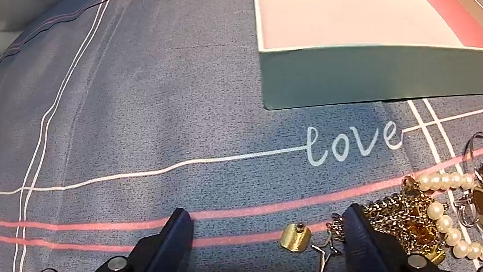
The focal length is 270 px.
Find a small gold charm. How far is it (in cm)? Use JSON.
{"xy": [296, 236], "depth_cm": 12.1}
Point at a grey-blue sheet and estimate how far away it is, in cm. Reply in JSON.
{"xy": [124, 110], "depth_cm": 17.8}
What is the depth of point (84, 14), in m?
0.289
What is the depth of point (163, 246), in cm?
8.6
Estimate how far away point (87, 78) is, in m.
0.209
